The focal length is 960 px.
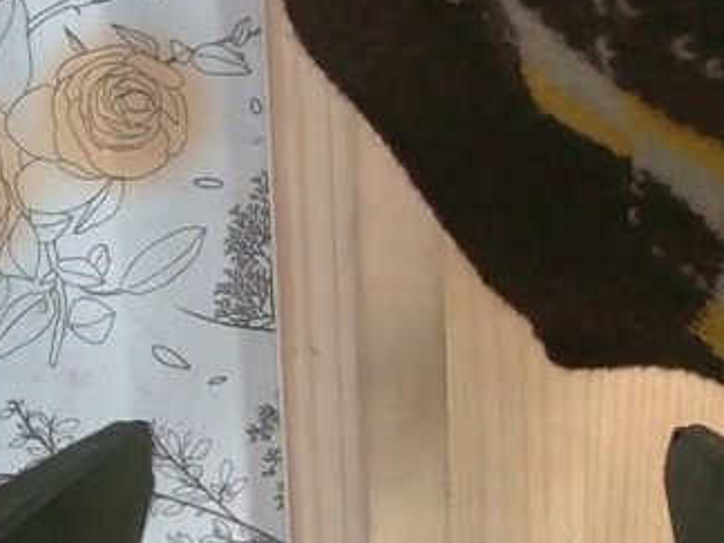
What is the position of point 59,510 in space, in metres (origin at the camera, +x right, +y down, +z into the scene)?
(-0.035, 0.028, 0.112)

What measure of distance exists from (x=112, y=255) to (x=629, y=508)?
14.7cm

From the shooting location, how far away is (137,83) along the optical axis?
0.196 metres

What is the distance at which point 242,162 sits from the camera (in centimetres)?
20.5

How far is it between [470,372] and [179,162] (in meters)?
0.082

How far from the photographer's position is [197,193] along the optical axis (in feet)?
0.665

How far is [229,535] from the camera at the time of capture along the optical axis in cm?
21.3

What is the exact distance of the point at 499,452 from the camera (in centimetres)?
23.2

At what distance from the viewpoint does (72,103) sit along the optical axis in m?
0.192

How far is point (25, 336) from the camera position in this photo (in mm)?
193

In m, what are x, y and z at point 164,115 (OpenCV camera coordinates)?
(-0.040, -0.031, 0.198)

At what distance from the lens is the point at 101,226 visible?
0.197m

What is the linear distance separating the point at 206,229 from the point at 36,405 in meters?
0.049

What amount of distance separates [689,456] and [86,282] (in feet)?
0.400

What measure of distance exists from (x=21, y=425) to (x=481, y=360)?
102 millimetres

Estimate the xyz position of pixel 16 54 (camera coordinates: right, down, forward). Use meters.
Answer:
(-0.065, -0.041, 0.188)

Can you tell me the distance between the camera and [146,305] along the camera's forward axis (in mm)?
201

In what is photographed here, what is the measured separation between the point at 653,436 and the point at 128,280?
0.140 m
